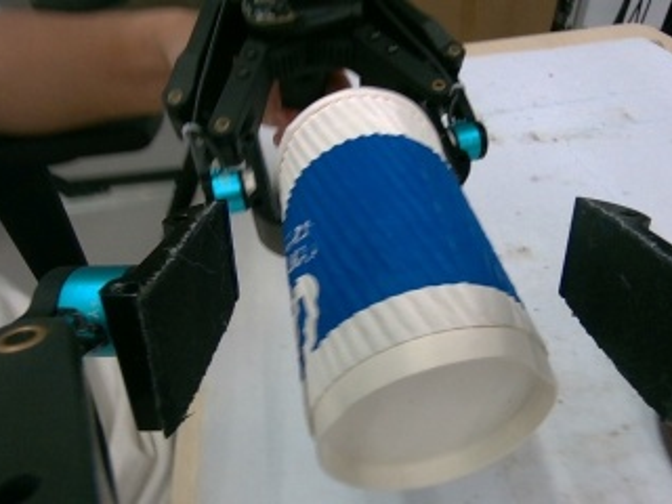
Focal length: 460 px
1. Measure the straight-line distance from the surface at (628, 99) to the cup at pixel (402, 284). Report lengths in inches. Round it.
18 in
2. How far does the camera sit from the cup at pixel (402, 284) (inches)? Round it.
4 in
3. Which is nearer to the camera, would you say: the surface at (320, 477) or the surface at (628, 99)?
the surface at (320, 477)
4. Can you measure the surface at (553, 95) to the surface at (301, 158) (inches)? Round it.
16 in
